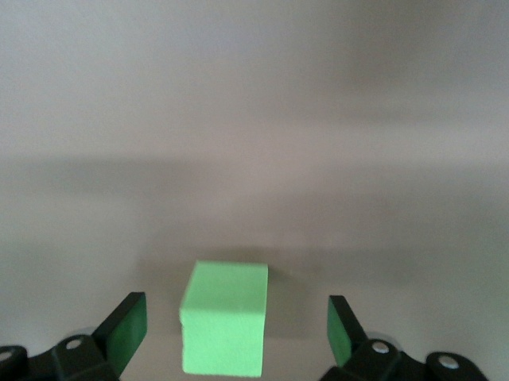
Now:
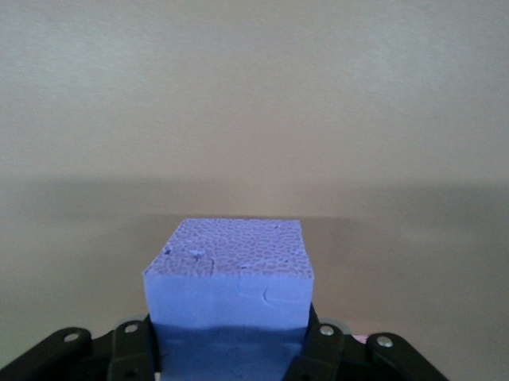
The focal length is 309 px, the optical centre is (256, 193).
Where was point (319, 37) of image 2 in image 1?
out of view
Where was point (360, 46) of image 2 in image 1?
out of view
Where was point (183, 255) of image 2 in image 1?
moved
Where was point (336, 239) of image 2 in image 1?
[211, 87]
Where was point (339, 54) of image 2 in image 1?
out of view
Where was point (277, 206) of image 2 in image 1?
[152, 53]
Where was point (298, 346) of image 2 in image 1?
on the gripper
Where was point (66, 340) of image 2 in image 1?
on the gripper
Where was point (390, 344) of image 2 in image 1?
on the gripper
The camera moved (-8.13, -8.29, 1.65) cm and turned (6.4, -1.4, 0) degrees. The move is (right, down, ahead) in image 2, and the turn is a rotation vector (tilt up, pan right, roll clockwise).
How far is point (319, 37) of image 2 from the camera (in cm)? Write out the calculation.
In image 1: out of view, so can't triangulate
Estimated depth ≈ 18.7 cm
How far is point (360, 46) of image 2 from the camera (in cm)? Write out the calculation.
In image 1: out of view, so can't triangulate
Estimated depth ≈ 18.7 cm
